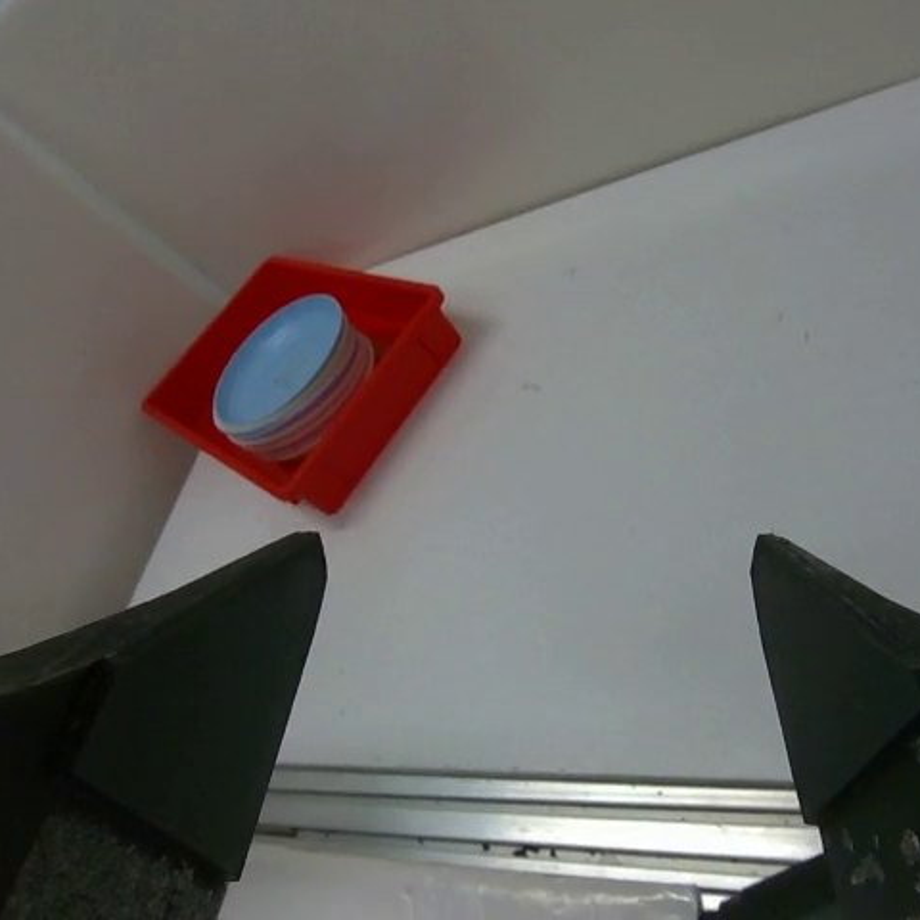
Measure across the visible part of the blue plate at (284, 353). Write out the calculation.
True size ≈ 20.2 cm
Opposite edges: (215, 424), (337, 302)
Apparent size = sqrt((337 - 215)^2 + (424 - 302)^2) = 173 px
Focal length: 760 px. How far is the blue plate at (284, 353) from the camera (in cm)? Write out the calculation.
Depth = focal length * true size / apparent size = 760 * 20.2 / 173 = 88.7 cm
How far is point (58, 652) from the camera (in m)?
0.086
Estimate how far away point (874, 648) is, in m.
0.090
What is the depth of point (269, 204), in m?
1.046
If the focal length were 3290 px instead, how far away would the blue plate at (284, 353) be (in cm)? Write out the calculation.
Depth = focal length * true size / apparent size = 3290 * 20.2 / 173 = 384.2 cm
